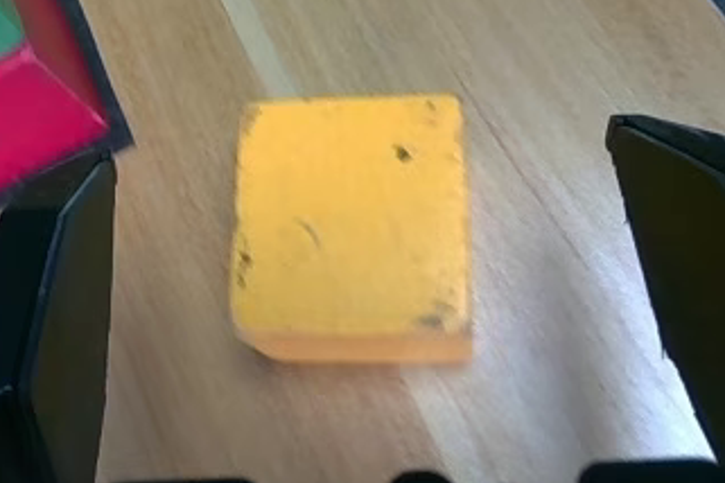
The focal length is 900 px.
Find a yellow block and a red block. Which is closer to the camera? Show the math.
Yellow block: at (353, 224), depth ≈ 14.4 cm
Red block: at (12, 118), depth ≈ 18.3 cm
Comparison: 14.4 < 18.3
Answer: yellow block
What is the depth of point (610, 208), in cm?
17.4
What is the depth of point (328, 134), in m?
0.151
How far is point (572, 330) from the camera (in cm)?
16.7
